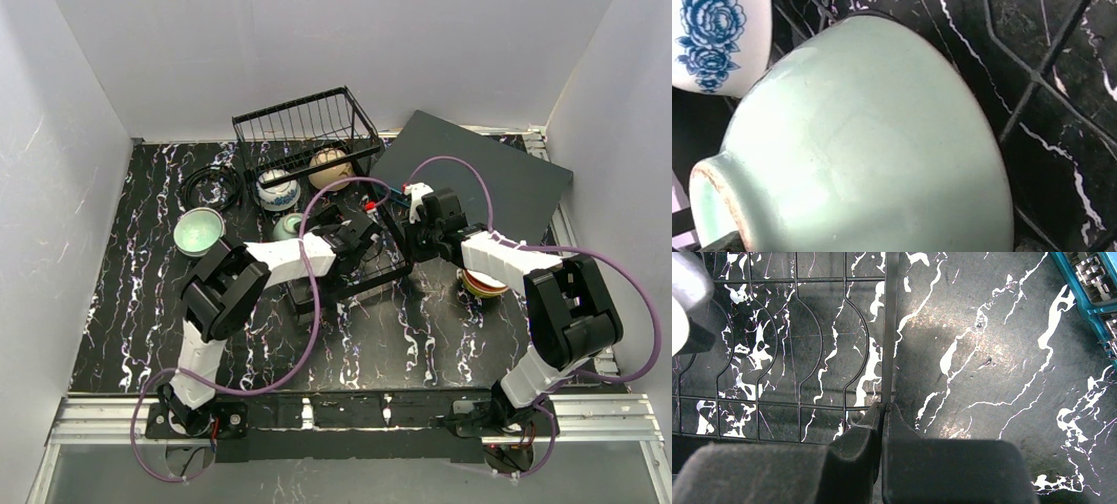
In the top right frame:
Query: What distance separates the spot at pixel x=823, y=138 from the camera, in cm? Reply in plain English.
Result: The spot at pixel x=823, y=138 lies at roughly 12.2 cm from the camera.
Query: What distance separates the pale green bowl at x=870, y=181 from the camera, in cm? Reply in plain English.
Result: The pale green bowl at x=870, y=181 lies at roughly 11.8 cm from the camera.
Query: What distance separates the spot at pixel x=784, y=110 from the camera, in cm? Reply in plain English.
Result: The spot at pixel x=784, y=110 lies at roughly 12.8 cm from the camera.
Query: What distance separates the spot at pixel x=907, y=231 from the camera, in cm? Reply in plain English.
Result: The spot at pixel x=907, y=231 lies at roughly 11.7 cm from the camera.
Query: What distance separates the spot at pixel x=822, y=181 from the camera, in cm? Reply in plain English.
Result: The spot at pixel x=822, y=181 lies at roughly 11.9 cm from the camera.
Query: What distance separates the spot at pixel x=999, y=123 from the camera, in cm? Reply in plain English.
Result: The spot at pixel x=999, y=123 lies at roughly 16.5 cm from the camera.
